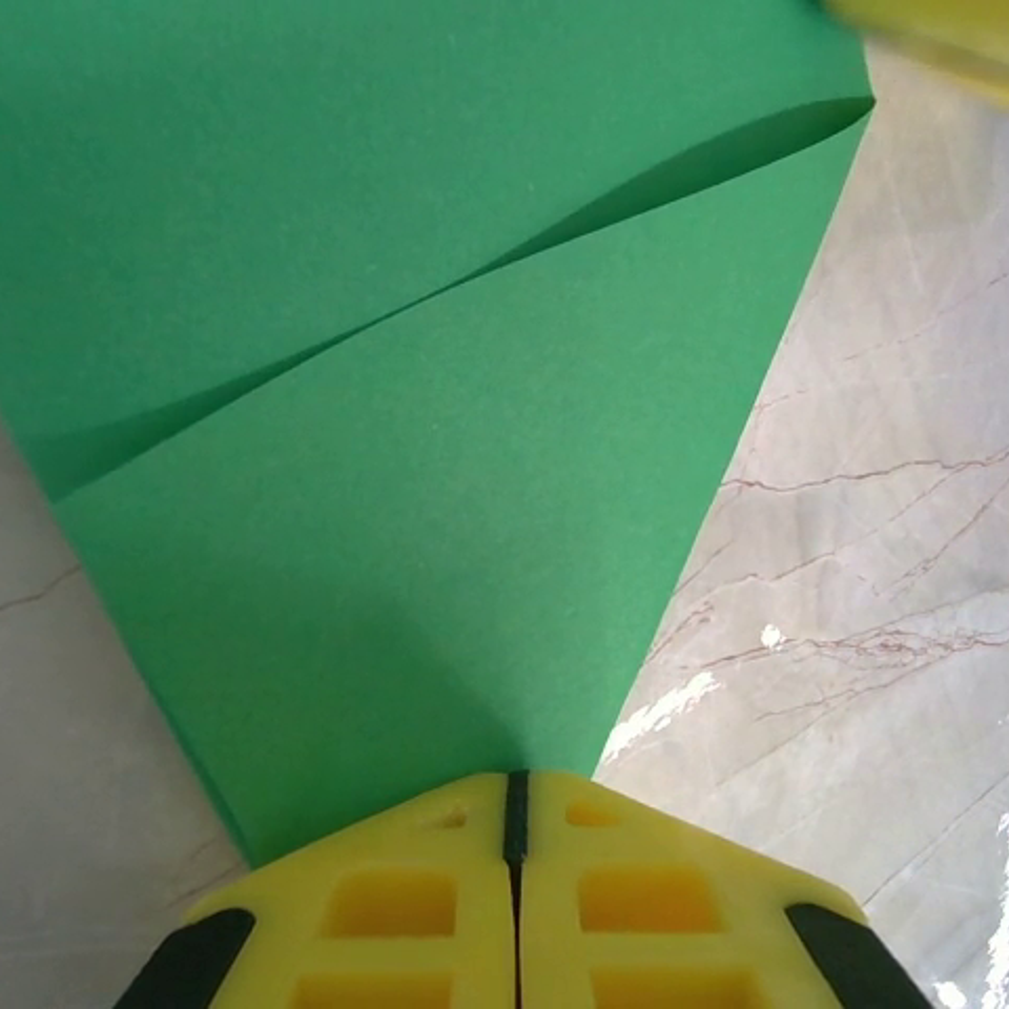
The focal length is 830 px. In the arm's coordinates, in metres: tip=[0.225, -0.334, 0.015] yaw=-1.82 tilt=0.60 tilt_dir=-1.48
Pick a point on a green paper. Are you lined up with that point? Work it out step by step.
Green paper: pixel (385, 583)
Where the gripper would land if lowered vertically: (514, 819)
Error right in the picture ≈ -0.015 m
Error up in the picture ≈ 0.031 m
Picture right, in the arm's axes = (cos(yaw), sin(yaw)) = (cos(-1.82), sin(-1.82)) = (-0.247, -0.969)
Picture up, in the arm's axes = (-sin(yaw), cos(yaw)) = (0.969, -0.247)
Move = error right × picture right + error up × picture up = -0.015 × (-0.247, -0.969) + 0.031 × (0.969, -0.247) = (0.034, 0.007) m
Target = tip + move = (0.225, -0.334) + (0.034, 0.007) = (0.259, -0.327) m
Length of the move = √(0.034² + 0.007²) = 0.035 m
Lined up (within 0.02 m)? 0.035 ≥ 0.02, so no
